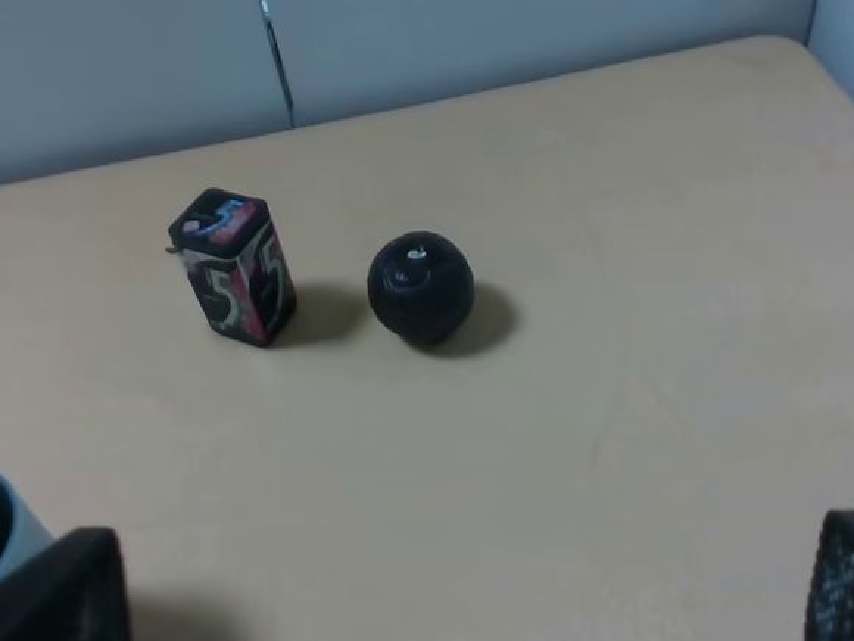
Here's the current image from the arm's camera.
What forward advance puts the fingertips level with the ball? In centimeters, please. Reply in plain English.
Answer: Depth-wise, along the approach, the ball lies in front of the fingers by 34.6 cm.
